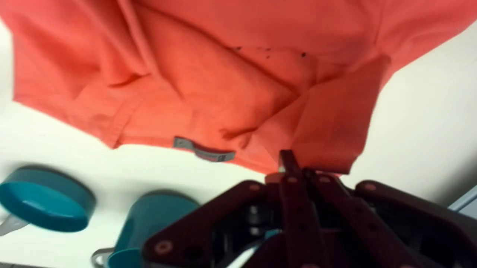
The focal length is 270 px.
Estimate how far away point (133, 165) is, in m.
0.324
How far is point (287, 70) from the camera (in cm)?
22.5
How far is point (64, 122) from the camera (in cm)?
27.6
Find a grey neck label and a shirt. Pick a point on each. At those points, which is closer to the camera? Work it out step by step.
Grey neck label: pixel (203, 150), depth: about 28.8 cm
Shirt: pixel (208, 75), depth: about 21.7 cm
Comparison: 21.7 < 28.8
Answer: shirt
